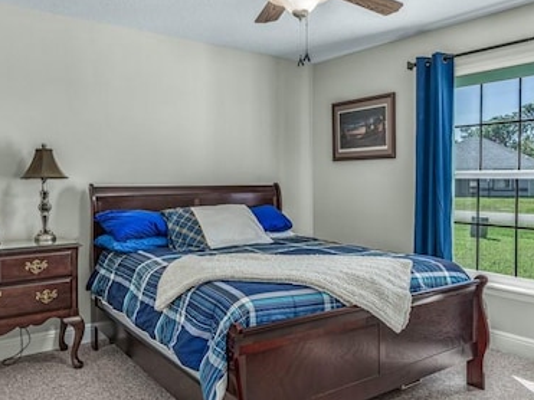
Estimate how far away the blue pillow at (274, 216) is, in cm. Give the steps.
Edges: (250, 207), (292, 228)
True span ≈ 40.5 cm
Apparent span = √((292 − 250)² + (228 − 207)²) = 47 px
Focal length ≈ 510 px
Distance from the camera = focal length × true span / apparent span = 510 × 40.5 / 47 = 439.5 cm
